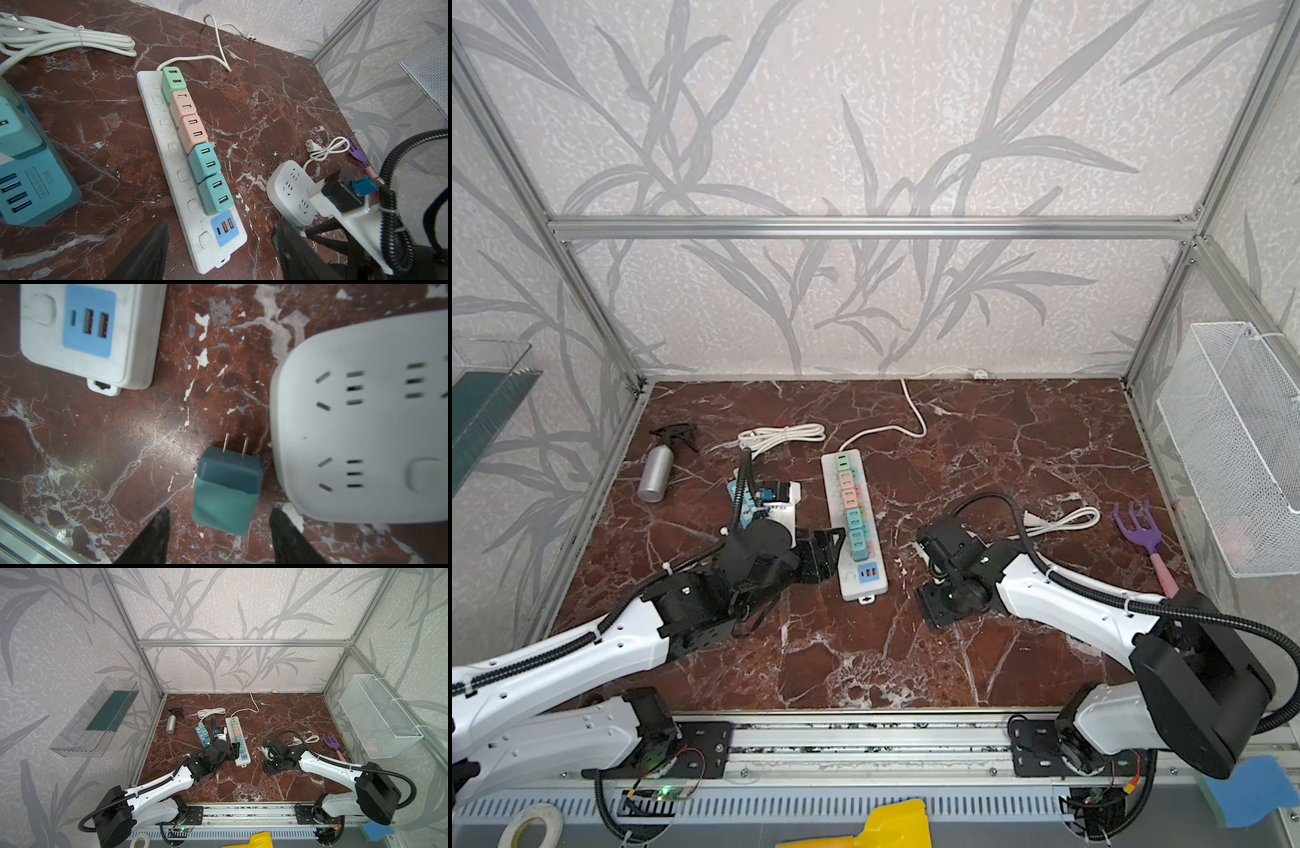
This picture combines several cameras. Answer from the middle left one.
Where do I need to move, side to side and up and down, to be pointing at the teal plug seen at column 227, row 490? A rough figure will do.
7 millimetres right, 8 millimetres up
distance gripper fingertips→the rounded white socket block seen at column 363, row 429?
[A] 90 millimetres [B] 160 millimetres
A
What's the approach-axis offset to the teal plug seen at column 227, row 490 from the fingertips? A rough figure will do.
11 millimetres
